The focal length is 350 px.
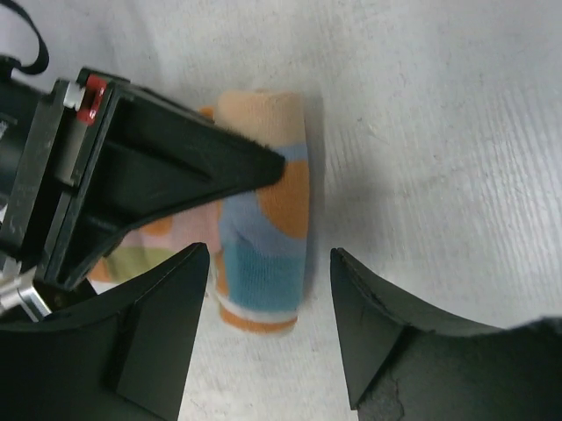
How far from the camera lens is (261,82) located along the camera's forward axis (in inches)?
8.14

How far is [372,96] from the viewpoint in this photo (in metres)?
0.186

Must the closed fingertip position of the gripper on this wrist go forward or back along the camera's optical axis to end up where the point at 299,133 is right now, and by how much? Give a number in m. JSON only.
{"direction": "forward", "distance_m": 0.031}

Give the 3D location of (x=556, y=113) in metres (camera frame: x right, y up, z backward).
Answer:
(0.129, 0.047, -0.158)

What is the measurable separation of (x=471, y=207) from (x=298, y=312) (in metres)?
0.120

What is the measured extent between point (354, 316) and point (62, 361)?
7.4 centimetres

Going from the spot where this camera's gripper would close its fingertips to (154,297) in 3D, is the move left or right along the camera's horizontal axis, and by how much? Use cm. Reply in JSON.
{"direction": "left", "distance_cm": 2.8}

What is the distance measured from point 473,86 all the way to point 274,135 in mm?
101

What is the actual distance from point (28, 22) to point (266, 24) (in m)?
0.202

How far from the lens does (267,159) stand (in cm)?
16.8

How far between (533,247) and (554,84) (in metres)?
0.078

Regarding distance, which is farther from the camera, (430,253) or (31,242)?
(430,253)

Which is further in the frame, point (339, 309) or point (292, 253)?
point (292, 253)

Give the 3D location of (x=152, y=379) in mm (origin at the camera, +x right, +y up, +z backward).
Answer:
(-33, -43, -89)

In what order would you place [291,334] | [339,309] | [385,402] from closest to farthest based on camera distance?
1. [385,402]
2. [339,309]
3. [291,334]

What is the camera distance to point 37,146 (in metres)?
0.141

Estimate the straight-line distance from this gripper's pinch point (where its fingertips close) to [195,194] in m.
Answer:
0.048

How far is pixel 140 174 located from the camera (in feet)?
0.526

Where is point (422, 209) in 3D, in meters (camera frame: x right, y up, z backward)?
(0.078, 0.003, -0.186)

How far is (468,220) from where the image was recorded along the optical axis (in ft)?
0.588

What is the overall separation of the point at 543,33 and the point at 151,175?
191mm

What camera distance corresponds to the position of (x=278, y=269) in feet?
0.611

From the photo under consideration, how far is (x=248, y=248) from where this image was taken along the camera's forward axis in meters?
0.183

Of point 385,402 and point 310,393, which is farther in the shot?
point 310,393

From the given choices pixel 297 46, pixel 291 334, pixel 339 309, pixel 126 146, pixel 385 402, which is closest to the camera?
pixel 385 402

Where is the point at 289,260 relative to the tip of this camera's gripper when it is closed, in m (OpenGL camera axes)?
(0.010, -0.007, -0.037)

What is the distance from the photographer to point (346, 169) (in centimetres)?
19.8
